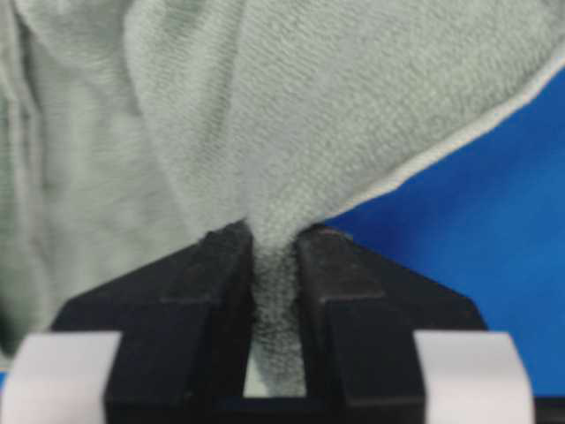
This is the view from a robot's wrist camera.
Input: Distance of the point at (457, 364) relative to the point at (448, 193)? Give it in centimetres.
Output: 12.4 centimetres
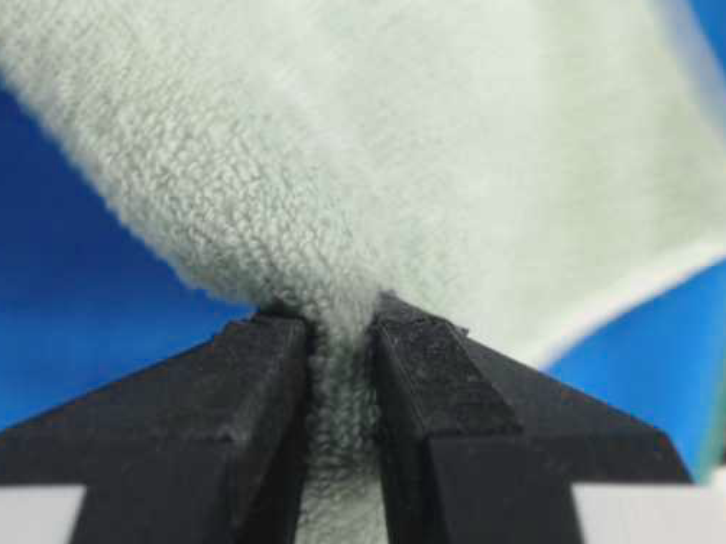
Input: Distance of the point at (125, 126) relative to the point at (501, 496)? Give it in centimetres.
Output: 8.5 centimetres
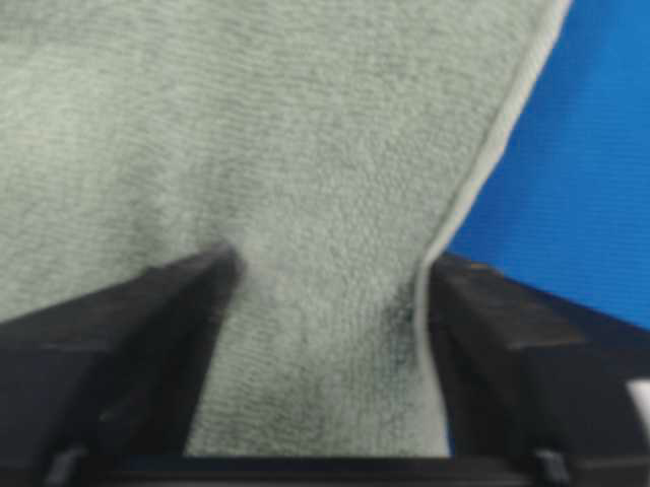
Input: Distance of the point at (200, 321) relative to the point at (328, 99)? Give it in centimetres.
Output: 5.5 centimetres
